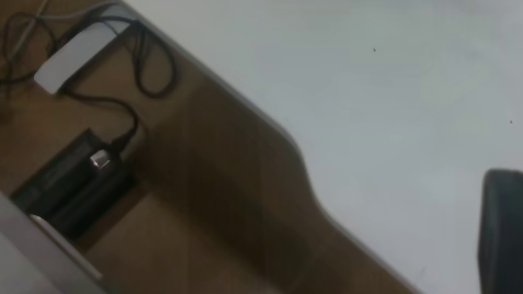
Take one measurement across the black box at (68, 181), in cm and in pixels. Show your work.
True span ≈ 12.9 cm
Edge pixels: (49, 161), (100, 215)
Span in pixels = √((100 - 49)² + (215 - 161)²) = 74 px
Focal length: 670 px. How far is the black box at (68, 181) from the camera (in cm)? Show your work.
Distance from the camera = focal length × true span / span in pixels = 670 × 12.9 / 74 = 116.8 cm
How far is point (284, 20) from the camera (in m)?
0.469
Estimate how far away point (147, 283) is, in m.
1.164
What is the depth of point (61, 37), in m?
1.372
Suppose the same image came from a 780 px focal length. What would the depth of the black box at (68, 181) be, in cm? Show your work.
Distance from the camera = focal length × true span / span in pixels = 780 × 12.9 / 74 = 136.0 cm
